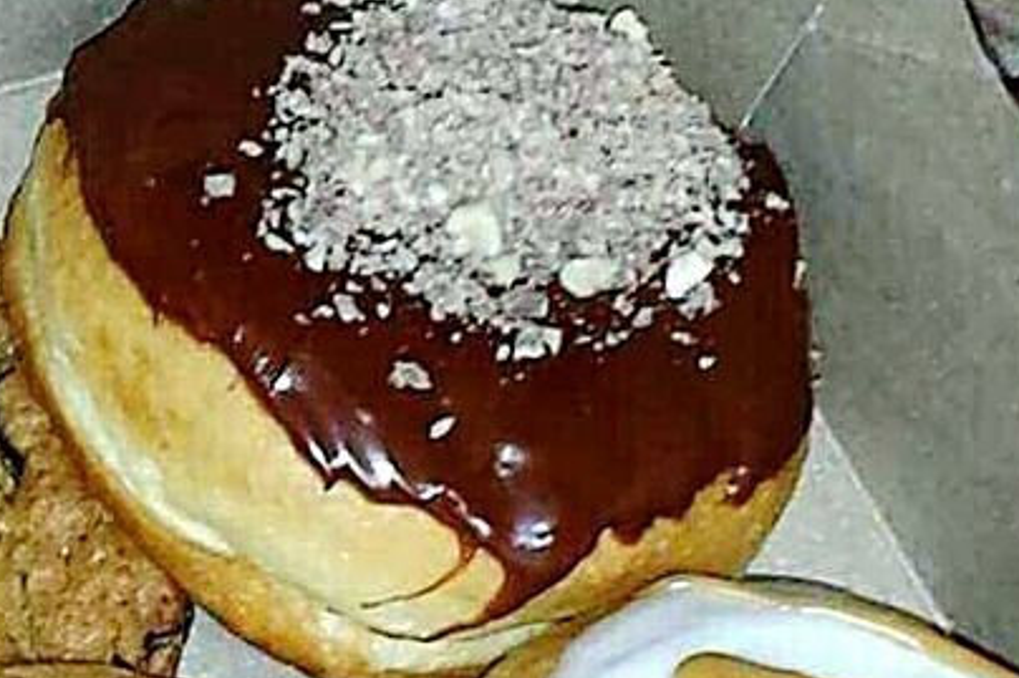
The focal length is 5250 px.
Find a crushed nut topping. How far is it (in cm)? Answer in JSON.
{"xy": [500, 165], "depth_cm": 57.4}
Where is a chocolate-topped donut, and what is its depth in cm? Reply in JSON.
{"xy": [409, 308], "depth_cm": 56.3}
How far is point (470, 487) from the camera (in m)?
0.56
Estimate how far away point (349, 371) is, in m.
0.56
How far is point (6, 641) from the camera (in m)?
0.59
